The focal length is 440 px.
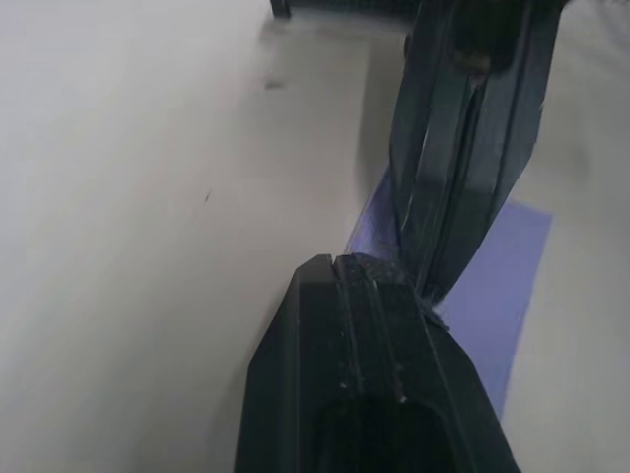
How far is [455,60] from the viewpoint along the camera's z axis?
9.9 cm

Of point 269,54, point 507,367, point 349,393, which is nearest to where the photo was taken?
point 349,393

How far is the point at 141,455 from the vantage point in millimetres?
85

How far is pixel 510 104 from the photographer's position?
97 millimetres

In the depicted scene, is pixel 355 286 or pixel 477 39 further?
pixel 477 39

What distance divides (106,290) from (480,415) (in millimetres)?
85

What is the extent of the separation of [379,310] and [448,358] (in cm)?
1.2

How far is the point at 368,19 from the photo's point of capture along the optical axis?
134mm

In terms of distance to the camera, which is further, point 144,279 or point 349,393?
point 144,279

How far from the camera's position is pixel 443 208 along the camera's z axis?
9.8 cm

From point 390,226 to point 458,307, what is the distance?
0.084 feet

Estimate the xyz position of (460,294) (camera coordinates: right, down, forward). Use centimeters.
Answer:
(3.5, 1.4, 10.3)

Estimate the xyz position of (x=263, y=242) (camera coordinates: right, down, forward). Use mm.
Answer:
(-13, 1, 111)

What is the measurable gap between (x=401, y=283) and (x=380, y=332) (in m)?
0.012

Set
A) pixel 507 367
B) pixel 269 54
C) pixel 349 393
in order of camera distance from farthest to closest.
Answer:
1. pixel 269 54
2. pixel 507 367
3. pixel 349 393

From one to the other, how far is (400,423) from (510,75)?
8.1cm

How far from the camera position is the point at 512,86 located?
3.84 inches

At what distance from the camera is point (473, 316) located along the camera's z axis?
0.329 ft

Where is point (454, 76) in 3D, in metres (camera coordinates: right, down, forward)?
(0.032, -0.036, 0.098)

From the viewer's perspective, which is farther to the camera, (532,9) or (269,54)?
(269,54)

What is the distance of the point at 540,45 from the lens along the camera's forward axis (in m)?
0.099

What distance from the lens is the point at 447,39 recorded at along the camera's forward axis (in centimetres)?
9.9
